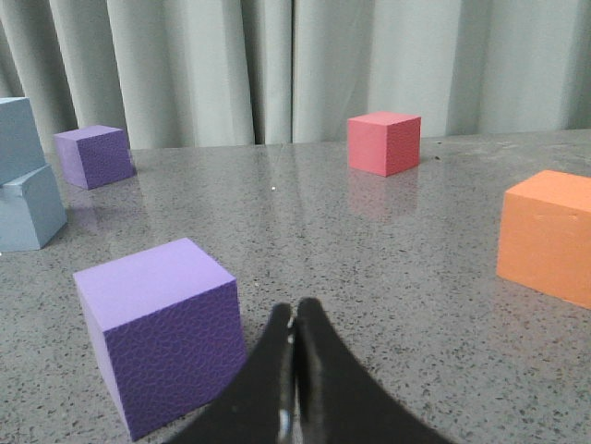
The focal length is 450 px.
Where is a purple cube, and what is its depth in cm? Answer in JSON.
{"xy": [161, 309], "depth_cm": 19.7}
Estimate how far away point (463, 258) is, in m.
0.344
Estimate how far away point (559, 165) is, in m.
0.534
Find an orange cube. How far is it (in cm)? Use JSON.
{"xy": [545, 240], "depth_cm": 28.3}
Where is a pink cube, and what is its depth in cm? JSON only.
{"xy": [384, 139], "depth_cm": 50.9}
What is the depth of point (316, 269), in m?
0.340
